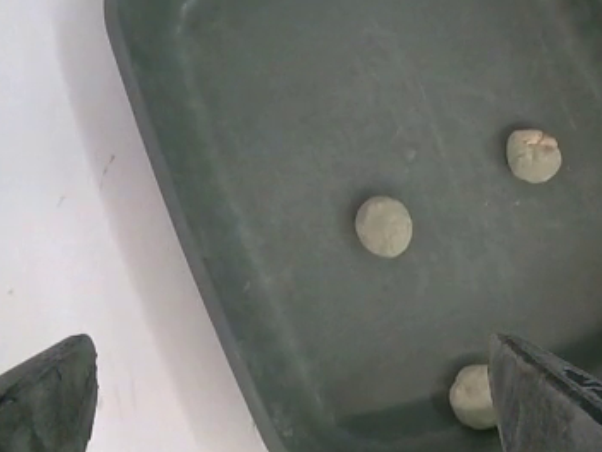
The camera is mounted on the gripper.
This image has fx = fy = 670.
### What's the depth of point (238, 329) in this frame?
13.6 in

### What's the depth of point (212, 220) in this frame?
15.1 in

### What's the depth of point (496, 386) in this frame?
5.6 in

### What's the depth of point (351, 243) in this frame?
15.4 in

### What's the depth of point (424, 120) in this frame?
15.5 in

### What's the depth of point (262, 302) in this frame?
15.4 in

